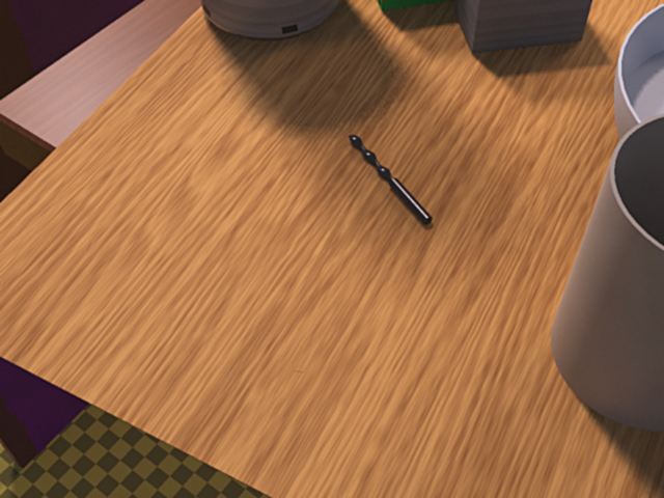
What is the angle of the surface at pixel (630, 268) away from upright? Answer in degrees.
0

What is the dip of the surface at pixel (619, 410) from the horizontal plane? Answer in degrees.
90

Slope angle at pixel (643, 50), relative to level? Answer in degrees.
75

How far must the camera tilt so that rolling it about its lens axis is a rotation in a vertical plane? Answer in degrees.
52

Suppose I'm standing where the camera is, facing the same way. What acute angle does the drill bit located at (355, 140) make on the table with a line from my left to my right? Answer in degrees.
59

